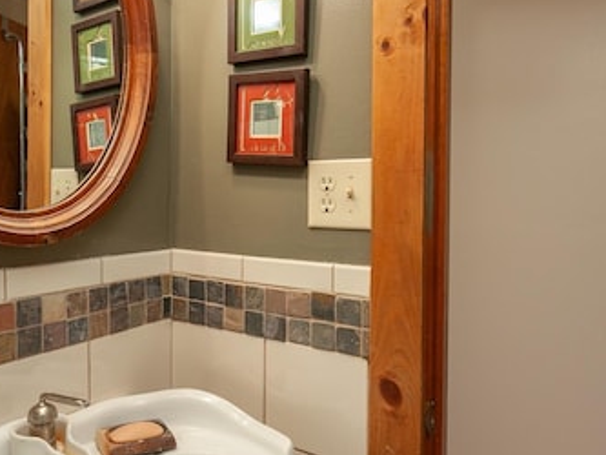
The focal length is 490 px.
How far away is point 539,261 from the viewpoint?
172 cm

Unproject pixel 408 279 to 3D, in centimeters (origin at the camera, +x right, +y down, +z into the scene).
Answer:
(15, 8, 77)

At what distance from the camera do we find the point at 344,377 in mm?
841

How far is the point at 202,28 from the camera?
946 millimetres

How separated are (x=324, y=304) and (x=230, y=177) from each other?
0.30 metres

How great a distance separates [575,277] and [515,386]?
0.41 m

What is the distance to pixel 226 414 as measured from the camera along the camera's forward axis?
0.87 m

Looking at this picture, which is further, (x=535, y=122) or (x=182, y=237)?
(x=535, y=122)

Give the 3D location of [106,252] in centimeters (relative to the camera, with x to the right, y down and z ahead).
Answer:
(-36, 4, 86)

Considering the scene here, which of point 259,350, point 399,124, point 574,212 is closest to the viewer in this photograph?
point 399,124

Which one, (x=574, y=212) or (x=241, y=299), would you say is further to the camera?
(x=574, y=212)

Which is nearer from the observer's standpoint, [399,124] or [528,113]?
[399,124]

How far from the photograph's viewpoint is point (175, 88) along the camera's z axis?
0.99 m

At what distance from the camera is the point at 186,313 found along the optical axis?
987 millimetres

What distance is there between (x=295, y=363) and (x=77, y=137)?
1.82 ft

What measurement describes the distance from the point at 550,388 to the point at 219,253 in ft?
4.28

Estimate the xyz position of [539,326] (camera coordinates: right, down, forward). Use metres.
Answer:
(0.75, 0.32, 1.72)

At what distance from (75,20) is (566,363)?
1.70m

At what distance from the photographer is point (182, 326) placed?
994 mm

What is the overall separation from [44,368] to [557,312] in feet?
5.05

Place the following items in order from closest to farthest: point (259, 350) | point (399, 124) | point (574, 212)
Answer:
point (399, 124) < point (259, 350) < point (574, 212)

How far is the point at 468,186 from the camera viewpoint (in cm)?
182

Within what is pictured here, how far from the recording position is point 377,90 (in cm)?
78
